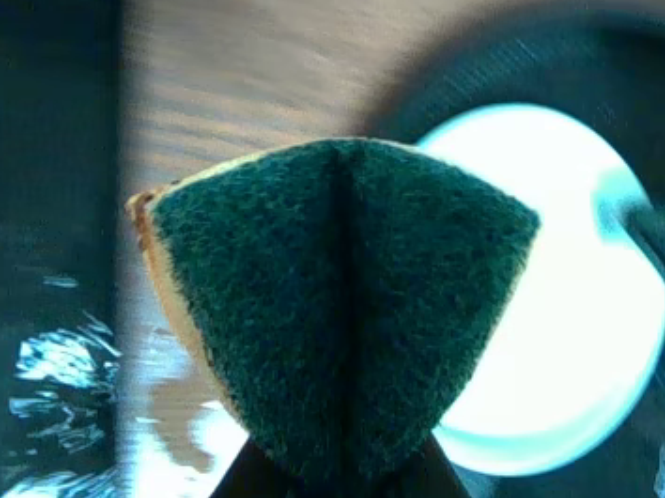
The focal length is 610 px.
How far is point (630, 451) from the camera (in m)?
0.371
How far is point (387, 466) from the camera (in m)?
0.066
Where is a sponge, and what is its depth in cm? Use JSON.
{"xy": [337, 252], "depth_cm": 7.7}
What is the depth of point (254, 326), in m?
0.071
